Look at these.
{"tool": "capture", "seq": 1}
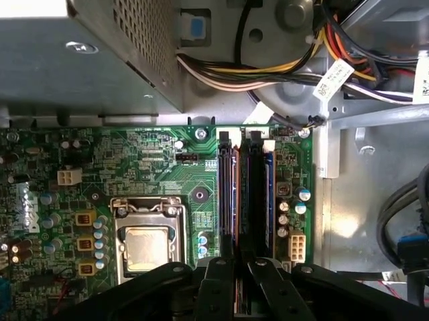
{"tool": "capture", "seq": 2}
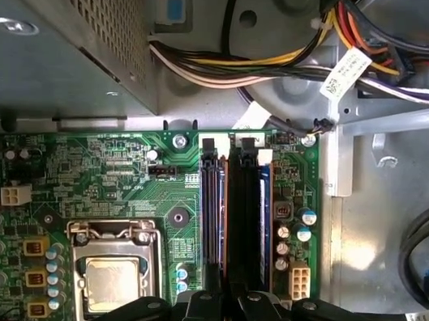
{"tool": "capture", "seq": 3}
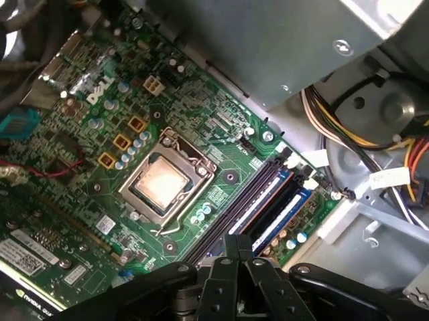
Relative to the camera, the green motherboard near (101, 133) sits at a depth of 8.1 inches.
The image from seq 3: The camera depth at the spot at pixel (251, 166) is 8.2 inches.
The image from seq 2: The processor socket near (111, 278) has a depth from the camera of 6.9 inches.
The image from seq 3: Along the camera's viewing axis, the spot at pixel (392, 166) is 8.4 inches out.
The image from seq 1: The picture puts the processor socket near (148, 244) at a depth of 7.4 inches.
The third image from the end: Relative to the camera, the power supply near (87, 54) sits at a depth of 2.4 inches.
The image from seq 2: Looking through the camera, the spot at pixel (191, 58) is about 6.7 inches away.
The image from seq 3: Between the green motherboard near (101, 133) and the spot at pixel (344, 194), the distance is 7.8 inches.
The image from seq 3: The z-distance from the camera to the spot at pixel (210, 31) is 5.8 inches.
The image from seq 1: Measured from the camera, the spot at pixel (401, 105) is 6.9 inches away.
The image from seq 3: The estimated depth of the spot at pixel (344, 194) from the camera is 8.2 inches.
